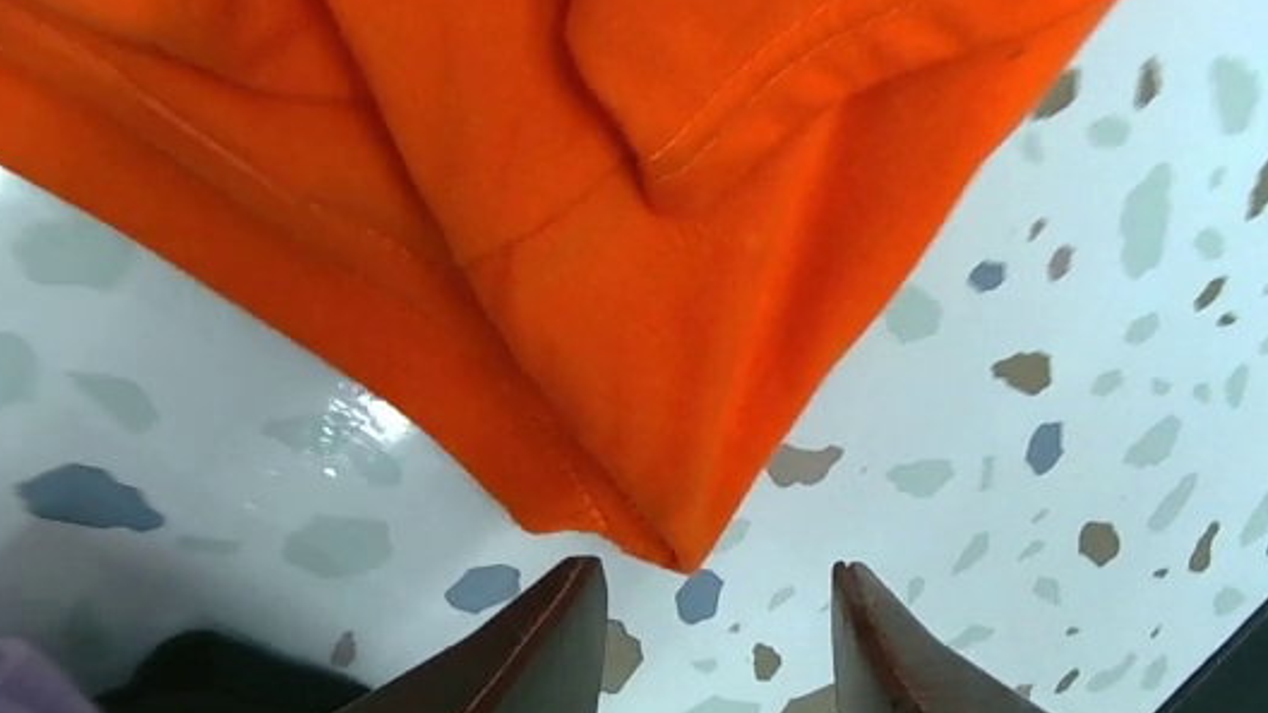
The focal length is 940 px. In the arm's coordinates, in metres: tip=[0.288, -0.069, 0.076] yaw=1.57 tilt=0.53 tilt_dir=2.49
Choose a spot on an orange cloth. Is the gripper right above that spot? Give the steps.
Orange cloth: pixel (572, 138)
Where the gripper would land: (662, 482)
Offset right in the picture ≈ -0.012 m
Offset up in the picture ≈ 0.063 m
Picture right, in the arm's axes = (cos(yaw), sin(yaw)) = (cos(1.57), sin(1.57)) = (0.001, 1.000)
Picture up, in the arm's axes = (-sin(yaw), cos(yaw)) = (-1.000, 0.001)
Move = offset right * picture right + offset up * picture up = -0.012 * (0.001, 1.000) + 0.063 * (-1.000, 0.001) = (-0.063, -0.012) m
Goal = tip + move = (0.288, -0.069) + (-0.063, -0.012) = (0.225, -0.081) m
Distance to move = sqrt((-0.063)^2 + (-0.012)^2) = 0.064 m
Lined up (within 0.02 m)? 0.064 >= 0.02, so no
